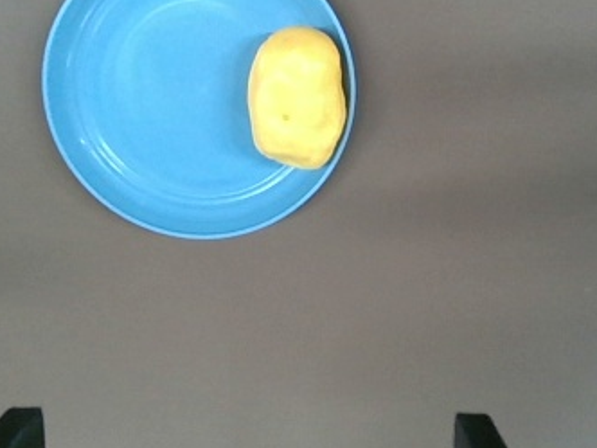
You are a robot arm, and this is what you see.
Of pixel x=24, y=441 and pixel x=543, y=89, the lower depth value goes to pixel x=24, y=441.
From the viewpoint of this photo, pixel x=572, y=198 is 49.8 cm away.
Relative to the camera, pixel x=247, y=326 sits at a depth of 53.2 cm.
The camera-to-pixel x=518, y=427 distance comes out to 57.2 cm.
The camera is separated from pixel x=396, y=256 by 51.3 cm.
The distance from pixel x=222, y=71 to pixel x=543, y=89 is 21.8 cm.
